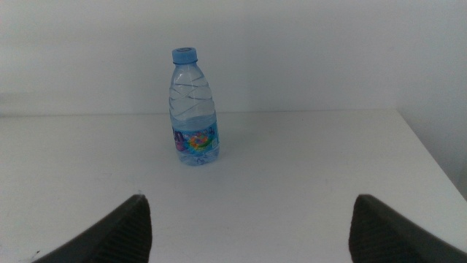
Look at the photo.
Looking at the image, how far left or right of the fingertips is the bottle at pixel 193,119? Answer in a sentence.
The side offset from the fingertips to the bottle at pixel 193,119 works out to 0.061 meters to the left.
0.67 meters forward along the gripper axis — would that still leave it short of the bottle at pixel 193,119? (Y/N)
N
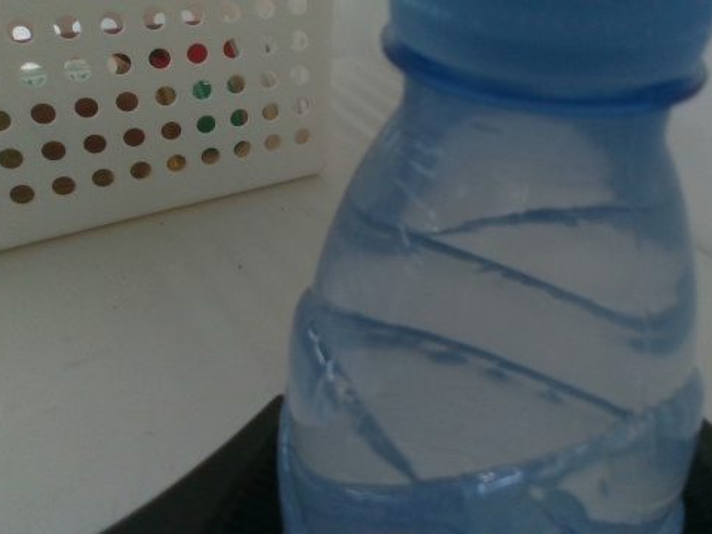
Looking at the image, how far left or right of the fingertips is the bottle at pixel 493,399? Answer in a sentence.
The side offset from the fingertips to the bottle at pixel 493,399 works out to 0.015 meters to the right.
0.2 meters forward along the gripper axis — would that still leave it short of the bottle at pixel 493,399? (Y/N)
N
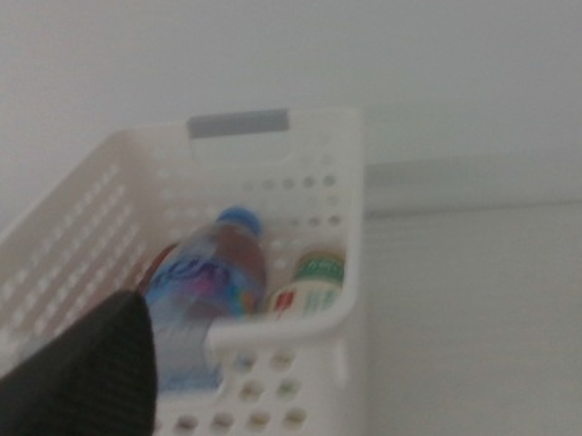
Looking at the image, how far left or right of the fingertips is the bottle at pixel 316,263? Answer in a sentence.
The side offset from the fingertips to the bottle at pixel 316,263 works out to 0.026 meters to the left.
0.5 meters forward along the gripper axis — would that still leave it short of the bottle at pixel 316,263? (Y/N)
N
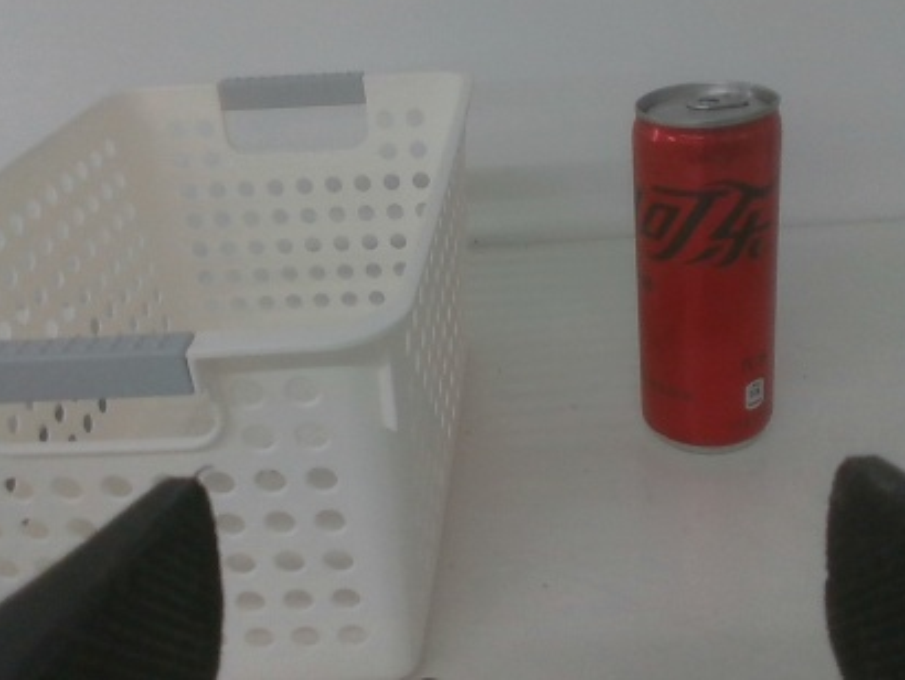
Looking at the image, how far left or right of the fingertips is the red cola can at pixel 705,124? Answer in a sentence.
The side offset from the fingertips to the red cola can at pixel 705,124 works out to 0.072 meters to the right.
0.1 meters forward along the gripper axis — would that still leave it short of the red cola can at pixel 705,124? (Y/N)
Y
